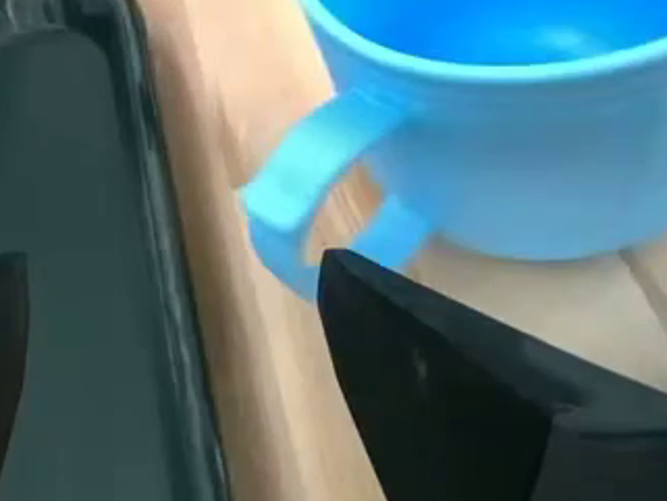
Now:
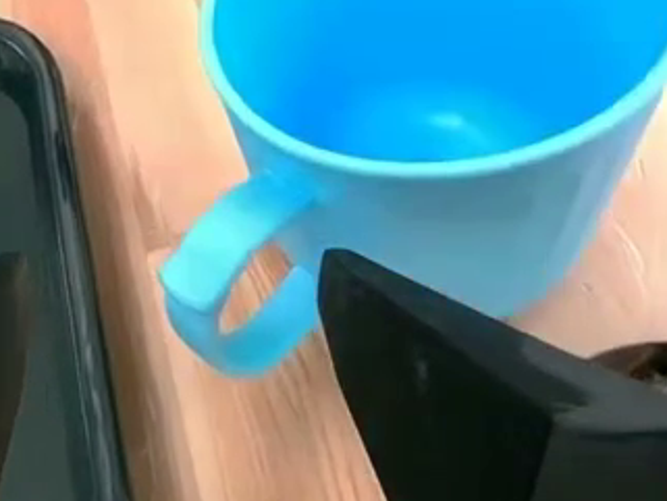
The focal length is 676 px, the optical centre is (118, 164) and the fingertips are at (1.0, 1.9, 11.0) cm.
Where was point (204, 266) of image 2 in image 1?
[289, 185]
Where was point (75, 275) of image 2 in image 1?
[162, 224]
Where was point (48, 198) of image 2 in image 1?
[133, 146]
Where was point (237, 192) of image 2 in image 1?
[324, 109]
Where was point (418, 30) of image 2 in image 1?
out of view
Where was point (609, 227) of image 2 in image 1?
out of view
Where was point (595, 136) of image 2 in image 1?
out of view
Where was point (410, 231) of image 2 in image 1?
[515, 145]
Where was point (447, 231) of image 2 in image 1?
[558, 144]
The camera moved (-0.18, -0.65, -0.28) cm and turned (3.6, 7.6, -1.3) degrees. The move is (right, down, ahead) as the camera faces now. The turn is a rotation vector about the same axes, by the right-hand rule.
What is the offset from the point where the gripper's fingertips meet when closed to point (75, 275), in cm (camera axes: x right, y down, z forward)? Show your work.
Same point in image 1: (162, 224)
Lens distortion: small
With the camera's turn undone = (162, 224) rotated by (-3.6, -7.6, 1.3) degrees = (70, 267)
Parallax in y = 267 - 275 = -8 px, too small to triangulate
Depth ≈ 20.3 cm
Right of the camera = (x - centre x) * depth / focal length = (75 - 118) * 20.3 / 676 = -1.3 cm
Down from the camera = (y - centre y) * depth / focal length = (275 - 164) * 20.3 / 676 = 3.3 cm
Offset = (right, down, depth) - fingertips = (-1.3, 3.3, 20.3) - (1.0, 1.9, 11.0) = (-2.3, 1.4, 9.3) cm
Would the fingertips close on that exact spot? no
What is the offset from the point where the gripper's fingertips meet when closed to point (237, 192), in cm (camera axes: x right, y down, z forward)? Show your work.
Same point in image 1: (324, 109)
Lens distortion: small
With the camera's turn undone = (324, 109) rotated by (-3.6, -7.6, 1.3) degrees = (229, 156)
Parallax in y = 156 - 192 = -36 px
Pixels from centre = 156 - 164 = -8 px
Depth = (focal length * move down - pixels from centre * move ahead) / parallax = (676 * (-0.65) - (-8) * (-0.28)) / (-36) = (-439.4 - 2.24) / (-36) = -441.64 / (-36) = 12.3 cm
Right of the camera = (x - centre x) * depth / focal length = (237 - 118) * 12.3 / 676 = 2.2 cm
Down from the camera = (y - centre y) * depth / focal length = (192 - 164) * 12.3 / 676 = 0.5 cm
Offset = (right, down, depth) - fingertips = (2.2, 0.5, 12.3) - (1.0, 1.9, 11.0) = (1.2, -1.4, 1.3) cm
Would the fingertips close on that exact spot? no
